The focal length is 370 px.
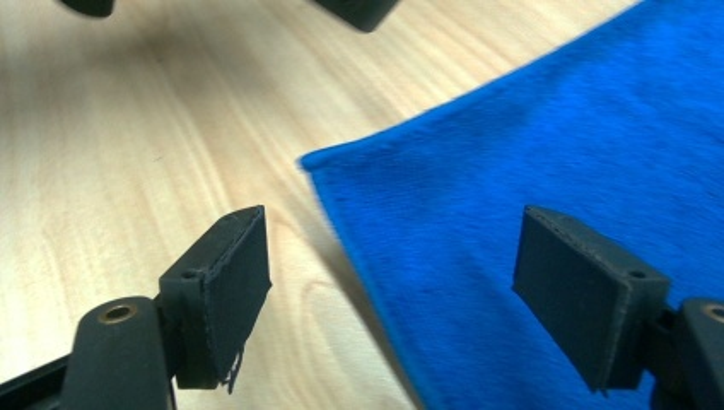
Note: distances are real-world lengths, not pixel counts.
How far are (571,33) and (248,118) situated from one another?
0.543ft

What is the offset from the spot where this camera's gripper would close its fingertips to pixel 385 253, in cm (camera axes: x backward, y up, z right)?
(-0.9, -0.9, -0.1)

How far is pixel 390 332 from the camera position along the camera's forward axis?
4.30 inches

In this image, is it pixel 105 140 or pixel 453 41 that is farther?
pixel 453 41

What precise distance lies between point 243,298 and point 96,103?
0.507 feet

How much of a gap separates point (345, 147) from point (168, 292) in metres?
0.07

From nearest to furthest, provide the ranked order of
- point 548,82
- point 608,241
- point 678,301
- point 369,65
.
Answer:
point 608,241, point 678,301, point 548,82, point 369,65

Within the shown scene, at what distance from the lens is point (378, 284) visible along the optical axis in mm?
116

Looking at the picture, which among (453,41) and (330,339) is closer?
(330,339)

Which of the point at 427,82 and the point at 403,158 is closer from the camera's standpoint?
the point at 403,158

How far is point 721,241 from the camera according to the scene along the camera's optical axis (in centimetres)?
12.4

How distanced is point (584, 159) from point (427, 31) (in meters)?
0.10

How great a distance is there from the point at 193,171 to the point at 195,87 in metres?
0.05

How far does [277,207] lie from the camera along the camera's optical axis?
0.14 meters

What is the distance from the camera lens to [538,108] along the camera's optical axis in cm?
15.4

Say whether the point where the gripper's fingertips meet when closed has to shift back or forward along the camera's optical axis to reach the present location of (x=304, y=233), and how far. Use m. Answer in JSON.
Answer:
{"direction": "forward", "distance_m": 0.024}

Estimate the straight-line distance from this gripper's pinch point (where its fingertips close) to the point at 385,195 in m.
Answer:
0.01

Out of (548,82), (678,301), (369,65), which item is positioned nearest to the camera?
(678,301)

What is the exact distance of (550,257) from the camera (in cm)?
8.2

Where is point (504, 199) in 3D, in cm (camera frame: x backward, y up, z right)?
(-13.6, 0.2, 5.3)

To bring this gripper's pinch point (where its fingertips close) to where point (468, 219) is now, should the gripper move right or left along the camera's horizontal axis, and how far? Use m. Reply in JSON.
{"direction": "right", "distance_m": 0.029}

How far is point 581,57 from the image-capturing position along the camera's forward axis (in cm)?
16.7

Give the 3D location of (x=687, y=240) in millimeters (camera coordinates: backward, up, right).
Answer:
(-125, -12, 111)

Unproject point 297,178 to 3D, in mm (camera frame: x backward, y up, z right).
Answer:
(-149, 10, -25)

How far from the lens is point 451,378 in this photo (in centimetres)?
10.8

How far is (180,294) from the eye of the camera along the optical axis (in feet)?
0.21
